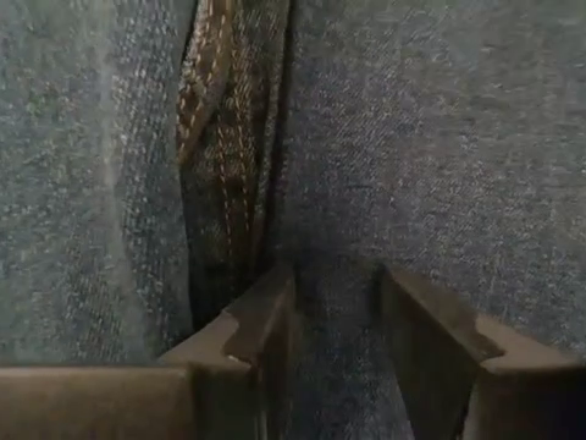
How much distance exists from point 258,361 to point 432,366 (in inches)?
1.48

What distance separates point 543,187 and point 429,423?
71 millimetres

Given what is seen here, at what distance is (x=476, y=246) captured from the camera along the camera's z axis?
0.108m

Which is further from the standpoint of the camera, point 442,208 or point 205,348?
point 442,208

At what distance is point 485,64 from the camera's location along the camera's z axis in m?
0.102

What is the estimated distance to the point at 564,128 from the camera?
0.105 m

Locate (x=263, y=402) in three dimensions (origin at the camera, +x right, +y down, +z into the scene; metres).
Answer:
(-0.005, 0.029, 0.063)

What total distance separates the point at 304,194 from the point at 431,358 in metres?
0.049

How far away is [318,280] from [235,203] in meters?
0.030

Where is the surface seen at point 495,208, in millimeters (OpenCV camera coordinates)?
(56, -3, 107)

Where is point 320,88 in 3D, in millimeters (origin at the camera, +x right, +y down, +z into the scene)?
(7, -33, 100)

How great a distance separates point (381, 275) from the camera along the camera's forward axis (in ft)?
0.351

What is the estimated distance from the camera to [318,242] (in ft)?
0.345

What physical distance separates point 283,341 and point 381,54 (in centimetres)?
7.4

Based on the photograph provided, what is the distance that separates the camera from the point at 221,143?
0.099 metres

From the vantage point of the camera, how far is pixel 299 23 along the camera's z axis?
9.8cm

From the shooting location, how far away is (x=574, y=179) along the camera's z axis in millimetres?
106

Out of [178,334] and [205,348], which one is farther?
[178,334]

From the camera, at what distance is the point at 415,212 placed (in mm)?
106
